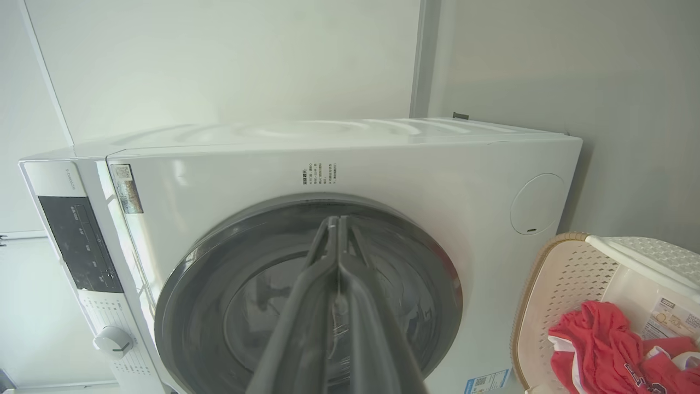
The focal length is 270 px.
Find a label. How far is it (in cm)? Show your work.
Pixel: (319, 173)
Opposite edges: (301, 173), (337, 173)
Span in the image = 337 − 301 = 36 px
Actual span ≈ 4.8 cm
Depth = focal length × actual span / span in the image = 270 × 4.8 / 36 = 36.0 cm
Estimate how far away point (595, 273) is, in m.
0.399
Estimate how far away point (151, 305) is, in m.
0.429
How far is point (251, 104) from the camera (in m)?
0.848
